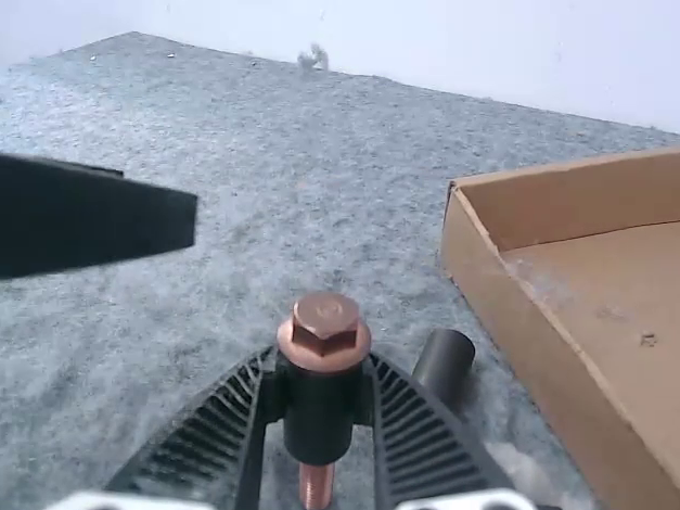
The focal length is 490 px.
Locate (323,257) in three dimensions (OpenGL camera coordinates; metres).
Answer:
(-0.008, -0.001, -0.244)

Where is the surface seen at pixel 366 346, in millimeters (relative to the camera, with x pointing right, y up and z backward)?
(6, -20, -105)

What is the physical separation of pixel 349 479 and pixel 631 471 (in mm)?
76

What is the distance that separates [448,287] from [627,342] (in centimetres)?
7.4

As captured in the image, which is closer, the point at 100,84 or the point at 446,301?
the point at 446,301

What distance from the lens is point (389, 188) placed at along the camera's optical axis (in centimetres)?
30.3

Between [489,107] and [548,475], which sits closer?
[548,475]

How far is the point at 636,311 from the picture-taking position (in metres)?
0.203

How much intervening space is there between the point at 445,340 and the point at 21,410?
6.00 inches

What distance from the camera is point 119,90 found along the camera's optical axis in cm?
47.7

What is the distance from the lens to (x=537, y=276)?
8.74 inches

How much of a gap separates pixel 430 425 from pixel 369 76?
454 mm

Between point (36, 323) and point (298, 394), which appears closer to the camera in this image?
point (298, 394)

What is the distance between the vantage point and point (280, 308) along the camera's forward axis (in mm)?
212

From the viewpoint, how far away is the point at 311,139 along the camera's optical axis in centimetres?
37.0

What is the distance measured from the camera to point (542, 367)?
0.158m

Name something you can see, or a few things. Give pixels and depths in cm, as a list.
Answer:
- sleeved bolt (321, 400): 10.6 cm

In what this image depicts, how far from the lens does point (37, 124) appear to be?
0.412 m
